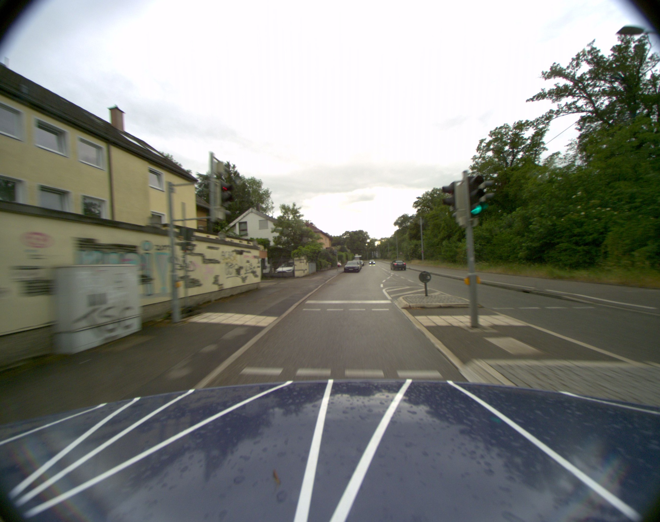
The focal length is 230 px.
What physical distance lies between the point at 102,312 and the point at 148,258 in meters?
1.84

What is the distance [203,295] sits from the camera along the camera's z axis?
301 inches

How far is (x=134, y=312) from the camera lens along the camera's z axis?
189 inches

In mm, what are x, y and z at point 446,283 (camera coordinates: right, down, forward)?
(7352, 1259, 14761)

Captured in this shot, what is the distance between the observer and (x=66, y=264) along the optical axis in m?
4.04

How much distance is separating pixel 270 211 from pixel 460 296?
236 feet

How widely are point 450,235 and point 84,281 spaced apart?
43.8 meters

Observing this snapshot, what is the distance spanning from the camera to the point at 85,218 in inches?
427

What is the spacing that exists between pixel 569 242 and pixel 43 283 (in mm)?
21093

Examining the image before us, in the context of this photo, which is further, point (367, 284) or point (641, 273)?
point (367, 284)

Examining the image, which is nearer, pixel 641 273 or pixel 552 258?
pixel 641 273

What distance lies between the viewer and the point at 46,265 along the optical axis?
12.4ft

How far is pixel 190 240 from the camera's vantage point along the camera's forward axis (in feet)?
19.3

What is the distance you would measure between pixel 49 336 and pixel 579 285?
16709mm

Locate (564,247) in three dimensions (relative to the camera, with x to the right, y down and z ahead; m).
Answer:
(12.94, -0.86, 12.87)

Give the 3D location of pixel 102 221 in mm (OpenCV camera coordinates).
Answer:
(-11316, -2081, 11490)

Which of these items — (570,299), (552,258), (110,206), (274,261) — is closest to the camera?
(570,299)

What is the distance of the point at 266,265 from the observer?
25.7 meters

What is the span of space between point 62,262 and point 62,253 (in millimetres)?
157

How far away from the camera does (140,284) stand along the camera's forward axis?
542 cm

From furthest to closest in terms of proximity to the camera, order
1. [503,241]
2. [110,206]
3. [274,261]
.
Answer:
[274,261] > [503,241] > [110,206]

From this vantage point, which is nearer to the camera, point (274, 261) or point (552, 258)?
point (552, 258)

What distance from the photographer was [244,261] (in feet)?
34.6
